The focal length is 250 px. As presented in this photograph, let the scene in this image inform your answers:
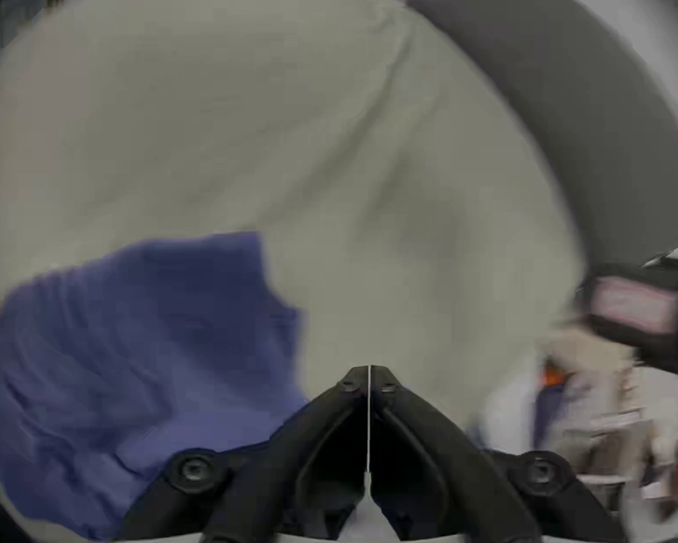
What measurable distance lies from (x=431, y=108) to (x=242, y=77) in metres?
0.293

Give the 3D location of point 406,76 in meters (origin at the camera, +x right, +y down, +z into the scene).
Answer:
(0.108, -0.340, 0.332)

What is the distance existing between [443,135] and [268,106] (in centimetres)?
26.0

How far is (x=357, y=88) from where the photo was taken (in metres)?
0.260

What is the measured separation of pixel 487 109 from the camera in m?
0.484

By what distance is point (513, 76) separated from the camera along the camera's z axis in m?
0.495

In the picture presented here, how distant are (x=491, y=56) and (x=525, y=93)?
7.70 inches

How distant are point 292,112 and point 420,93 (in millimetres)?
265

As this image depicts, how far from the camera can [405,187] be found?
0.252 metres

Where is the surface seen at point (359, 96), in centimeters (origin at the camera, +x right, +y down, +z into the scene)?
(2.0, -21.6, 25.6)

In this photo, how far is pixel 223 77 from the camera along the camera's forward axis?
0.607ft

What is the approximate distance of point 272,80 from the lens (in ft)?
0.683

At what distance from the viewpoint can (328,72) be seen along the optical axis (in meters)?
0.249

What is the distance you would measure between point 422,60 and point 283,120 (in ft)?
1.482

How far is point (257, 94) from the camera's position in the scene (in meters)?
0.196

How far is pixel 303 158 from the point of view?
0.657 ft

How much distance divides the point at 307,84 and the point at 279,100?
0.052 meters

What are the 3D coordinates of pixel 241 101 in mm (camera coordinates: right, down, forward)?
(-97, -157, 187)
